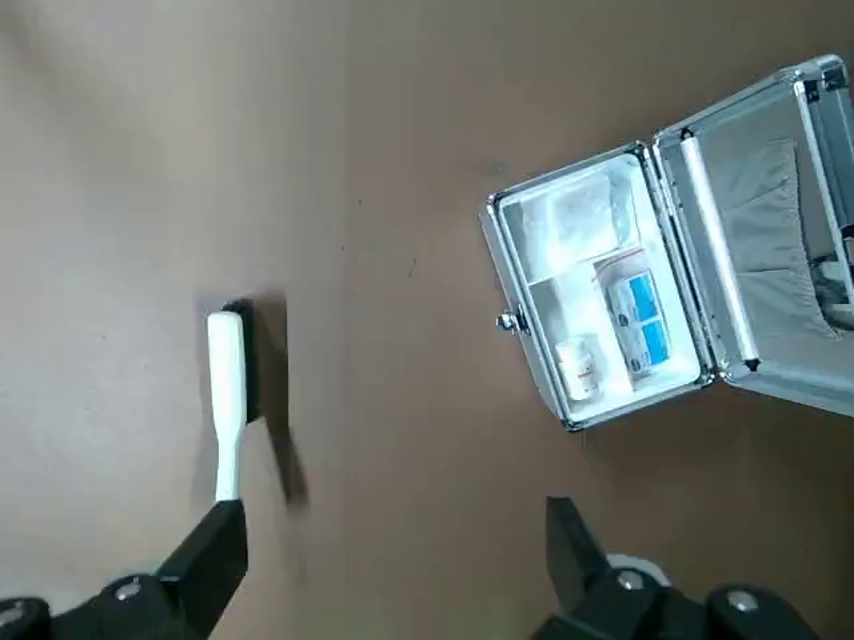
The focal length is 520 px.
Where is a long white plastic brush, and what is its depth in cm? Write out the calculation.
Position in the image: (227, 354)
Opposite edges: (213, 406), (246, 404)
Size in the image = √((246 - 213)² + (406 - 404)²) = 33 px
Actual size ≈ 4.0 cm
Depth = focal length · actual size / size in the image = 520 · 4.0 / 33 = 63.0 cm
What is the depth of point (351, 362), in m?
0.626
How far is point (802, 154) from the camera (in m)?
0.359
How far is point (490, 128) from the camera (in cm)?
59.2
